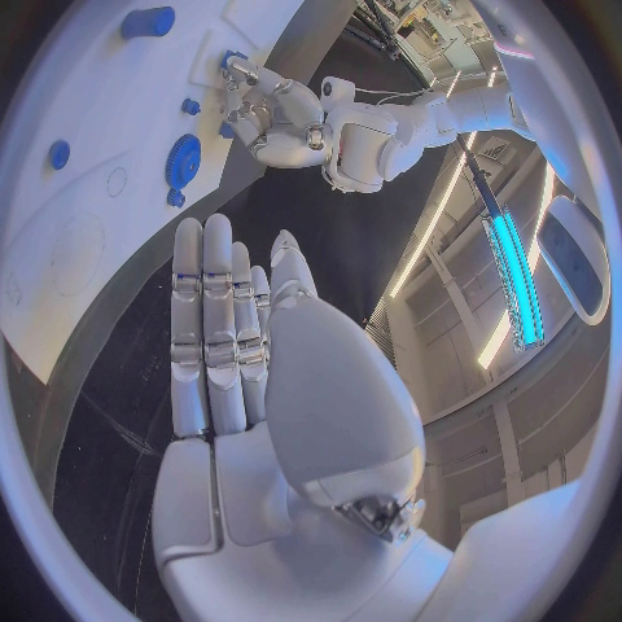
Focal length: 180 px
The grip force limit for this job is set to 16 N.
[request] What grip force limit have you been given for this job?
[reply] The grip force limit is 16 N.
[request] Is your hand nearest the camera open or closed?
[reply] Open, fingers extended
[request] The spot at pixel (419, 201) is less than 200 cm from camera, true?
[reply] yes
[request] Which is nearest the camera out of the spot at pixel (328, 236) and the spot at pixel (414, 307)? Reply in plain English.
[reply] I'd say the spot at pixel (328, 236).
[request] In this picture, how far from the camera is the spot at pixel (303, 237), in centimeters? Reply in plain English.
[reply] 114.2 cm or so.
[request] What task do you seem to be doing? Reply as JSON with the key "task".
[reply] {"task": "handling blue gear parts on a white table"}
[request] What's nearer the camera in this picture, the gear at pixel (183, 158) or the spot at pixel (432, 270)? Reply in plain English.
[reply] Going with the gear at pixel (183, 158).
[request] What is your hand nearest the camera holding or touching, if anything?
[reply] Nothing
